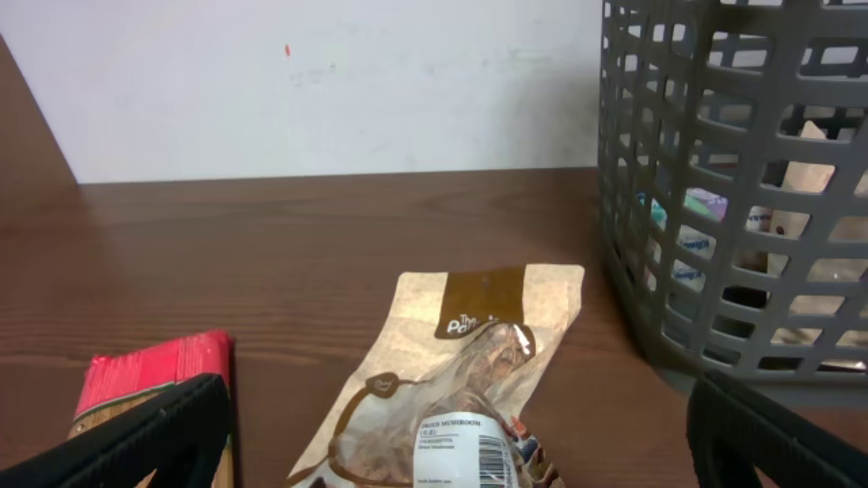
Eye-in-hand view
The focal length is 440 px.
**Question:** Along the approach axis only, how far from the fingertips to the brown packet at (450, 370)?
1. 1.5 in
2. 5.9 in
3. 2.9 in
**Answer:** 2

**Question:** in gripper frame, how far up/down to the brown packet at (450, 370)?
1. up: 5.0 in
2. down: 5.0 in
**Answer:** 2

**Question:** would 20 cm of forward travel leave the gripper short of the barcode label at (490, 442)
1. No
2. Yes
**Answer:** 1

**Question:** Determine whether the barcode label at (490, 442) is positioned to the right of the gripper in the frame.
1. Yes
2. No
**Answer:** 1

